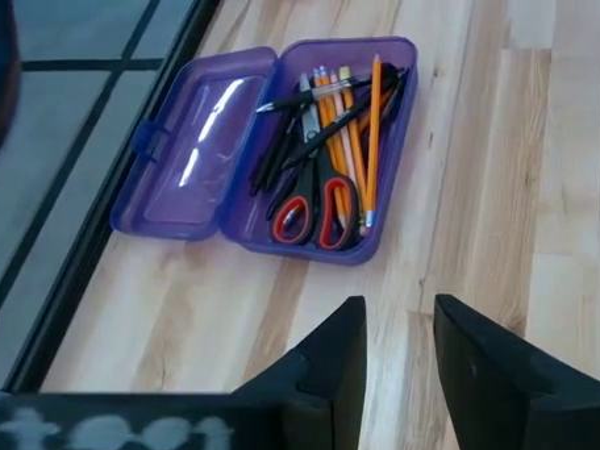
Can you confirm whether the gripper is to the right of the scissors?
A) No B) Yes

B) Yes

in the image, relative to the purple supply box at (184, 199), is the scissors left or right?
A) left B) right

B) right

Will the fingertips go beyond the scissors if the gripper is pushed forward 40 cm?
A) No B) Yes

B) Yes

